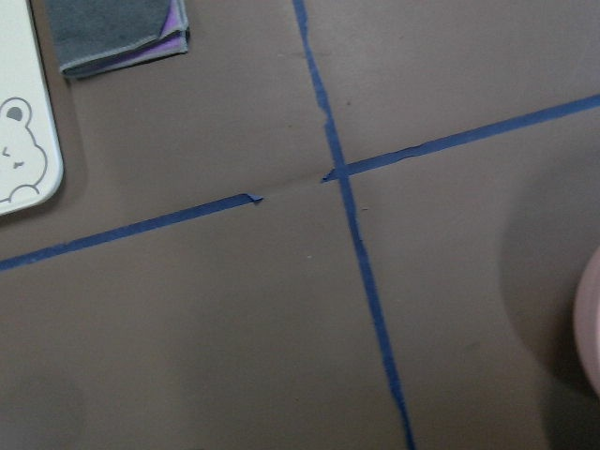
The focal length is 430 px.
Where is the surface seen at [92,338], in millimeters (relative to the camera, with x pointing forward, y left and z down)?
(393, 189, 105)

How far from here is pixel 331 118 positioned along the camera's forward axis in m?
0.387

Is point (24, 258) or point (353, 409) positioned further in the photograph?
point (24, 258)

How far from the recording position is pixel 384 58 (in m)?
0.386

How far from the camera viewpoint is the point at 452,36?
0.382 metres

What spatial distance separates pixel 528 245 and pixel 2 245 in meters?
0.474

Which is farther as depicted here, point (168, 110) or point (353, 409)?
point (168, 110)

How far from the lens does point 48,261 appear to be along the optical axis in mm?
402

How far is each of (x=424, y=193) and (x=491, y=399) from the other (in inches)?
7.08

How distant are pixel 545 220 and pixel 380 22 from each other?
224 millimetres

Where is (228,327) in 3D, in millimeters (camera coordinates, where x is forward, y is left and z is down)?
(382, 64, 92)

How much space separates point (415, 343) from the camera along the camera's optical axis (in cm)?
36.7

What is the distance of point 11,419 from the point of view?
1.294ft

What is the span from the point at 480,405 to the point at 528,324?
78mm

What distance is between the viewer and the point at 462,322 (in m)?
0.364

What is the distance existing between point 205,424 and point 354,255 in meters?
0.197

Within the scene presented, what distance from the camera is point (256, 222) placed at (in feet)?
1.268

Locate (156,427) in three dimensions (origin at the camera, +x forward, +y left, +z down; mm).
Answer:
(382, 128, 180)

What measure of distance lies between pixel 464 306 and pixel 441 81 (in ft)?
0.642

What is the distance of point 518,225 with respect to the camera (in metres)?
0.365

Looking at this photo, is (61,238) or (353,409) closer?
(353,409)
